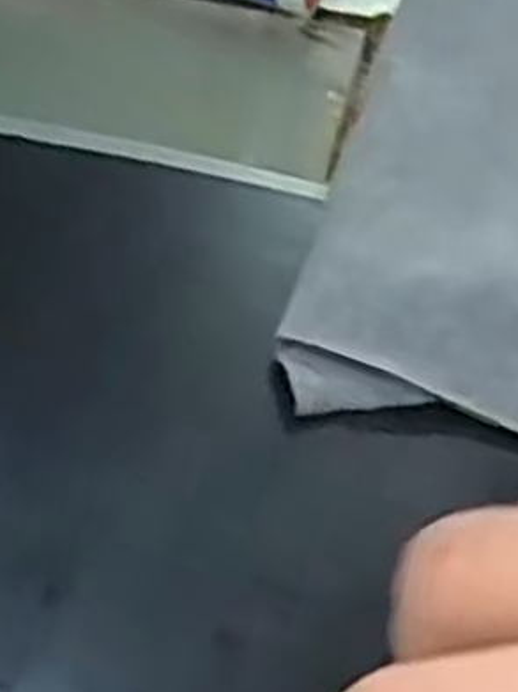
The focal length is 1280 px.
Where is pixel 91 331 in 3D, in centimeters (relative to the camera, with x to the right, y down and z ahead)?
(-3.8, -0.3, 29.9)

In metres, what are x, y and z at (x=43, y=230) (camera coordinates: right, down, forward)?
(-0.049, -0.025, 0.300)

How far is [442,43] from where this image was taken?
0.299 m

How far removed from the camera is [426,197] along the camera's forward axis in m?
0.274

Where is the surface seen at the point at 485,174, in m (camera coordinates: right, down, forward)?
(0.048, -0.036, 0.279)

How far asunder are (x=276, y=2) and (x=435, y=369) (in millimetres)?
118

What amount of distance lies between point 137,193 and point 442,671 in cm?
16.3

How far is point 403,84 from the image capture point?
0.960ft

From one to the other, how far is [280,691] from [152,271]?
109 millimetres

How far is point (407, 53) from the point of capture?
29.7 centimetres

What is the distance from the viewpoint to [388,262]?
26.4 cm

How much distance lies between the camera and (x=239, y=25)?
328 millimetres

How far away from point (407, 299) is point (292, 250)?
0.041 m

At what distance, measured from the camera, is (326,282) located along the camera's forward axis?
0.867ft

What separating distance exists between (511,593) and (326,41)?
0.192 meters

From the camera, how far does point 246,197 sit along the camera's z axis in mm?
295

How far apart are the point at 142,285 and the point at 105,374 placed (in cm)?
2.2

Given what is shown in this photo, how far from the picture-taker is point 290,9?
1.080 ft
